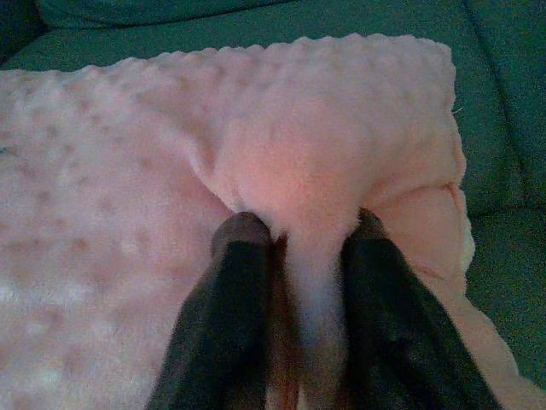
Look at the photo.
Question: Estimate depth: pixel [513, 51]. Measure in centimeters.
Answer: 24.7 centimeters

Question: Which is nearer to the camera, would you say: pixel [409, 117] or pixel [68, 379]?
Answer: Pixel [68, 379]

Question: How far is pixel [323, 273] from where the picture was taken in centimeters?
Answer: 7.0 centimeters

